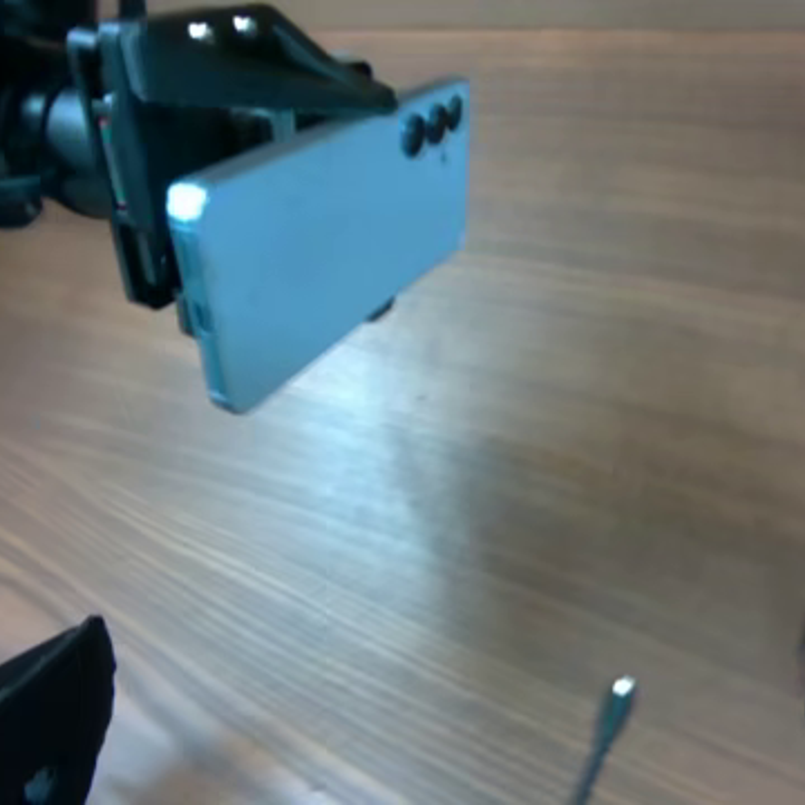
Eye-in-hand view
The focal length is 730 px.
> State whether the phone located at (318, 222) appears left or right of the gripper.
left
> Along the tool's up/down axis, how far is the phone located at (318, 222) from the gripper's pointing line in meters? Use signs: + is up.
+0.028
